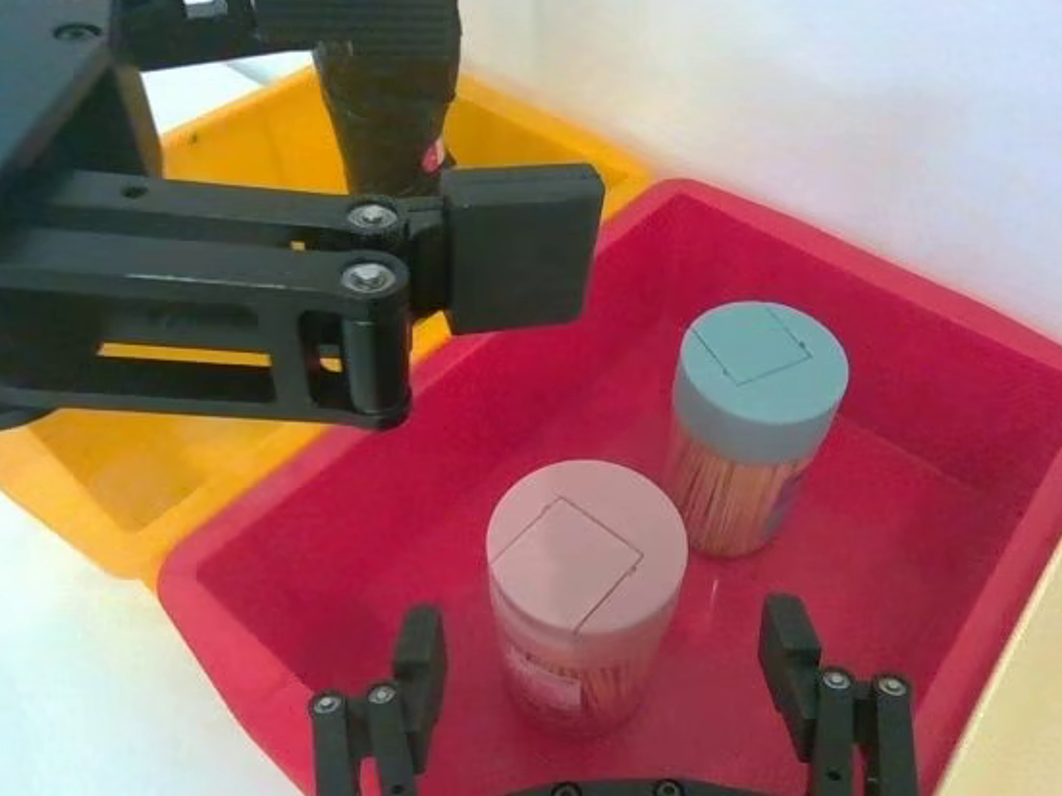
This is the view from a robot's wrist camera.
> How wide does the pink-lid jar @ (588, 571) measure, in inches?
1.9 inches
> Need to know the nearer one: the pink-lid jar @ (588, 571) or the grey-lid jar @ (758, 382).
The pink-lid jar
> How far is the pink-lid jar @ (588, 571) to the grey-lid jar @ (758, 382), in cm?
7.9 centimetres
